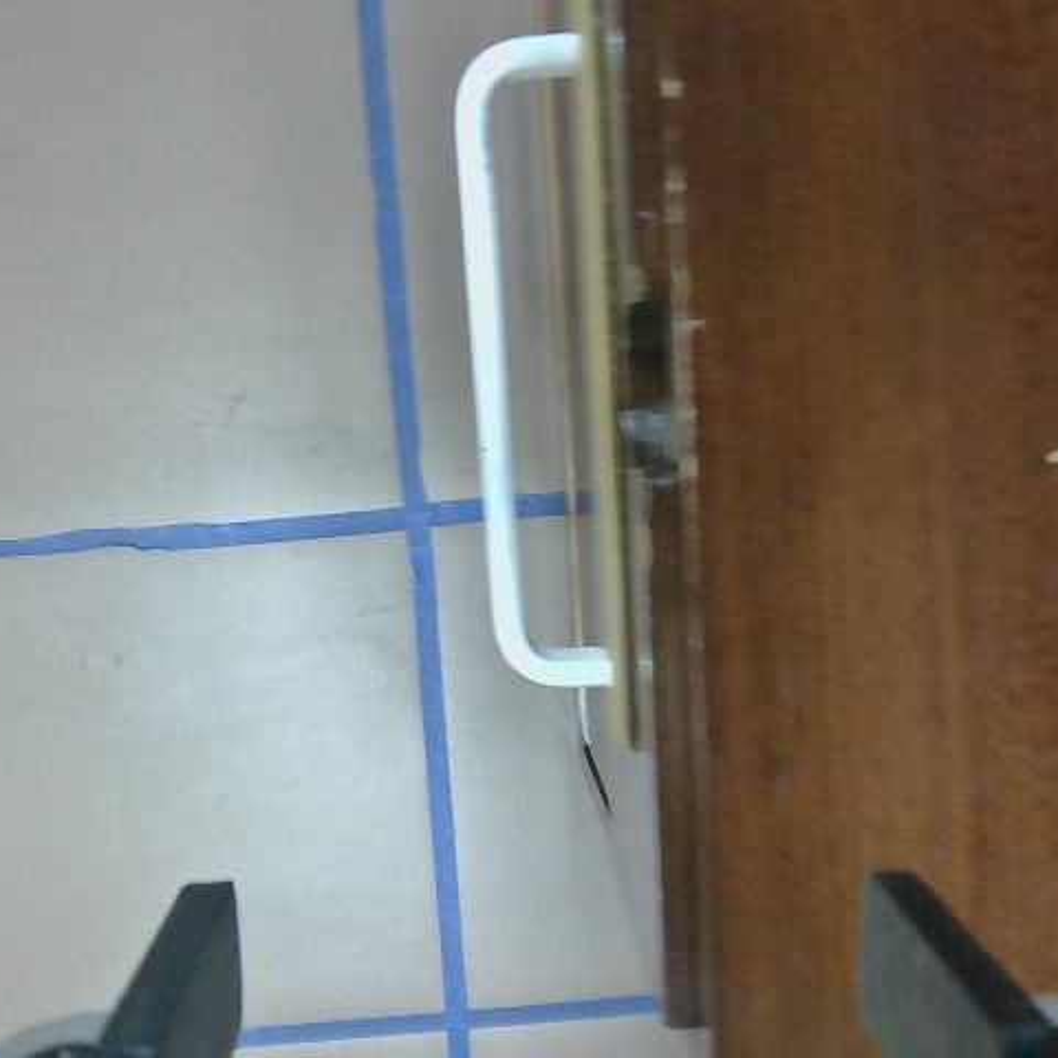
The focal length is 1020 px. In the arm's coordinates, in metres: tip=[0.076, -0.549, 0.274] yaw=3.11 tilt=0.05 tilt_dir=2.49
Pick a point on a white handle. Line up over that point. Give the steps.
White handle: at (554, 54)
Spot straight below the gripper: (468, 574)
Gap right in the picture ≈ 0.018 m
Gap up in the picture ≈ 0.161 m
Picture right, in the arm's axes = (cos(yaw), sin(yaw)) = (cos(3.11), sin(3.11)) = (-1.000, 0.032)
Picture up, in the arm's axes = (-sin(yaw), cos(yaw)) = (-0.032, -1.000)
Move = gap right * picture right + gap up * picture up = 0.018 * (-1.000, 0.032) + 0.161 * (-0.032, -1.000) = (-0.023, -0.160) m
New position = tip + move = (0.076, -0.549) + (-0.023, -0.160) = (0.053, -0.709) m
Length of the move = sqrt((-0.023)^2 + (-0.160)^2) = 0.162 m
Lined up already (within 0.02 m)? 0.162 >= 0.02, so no
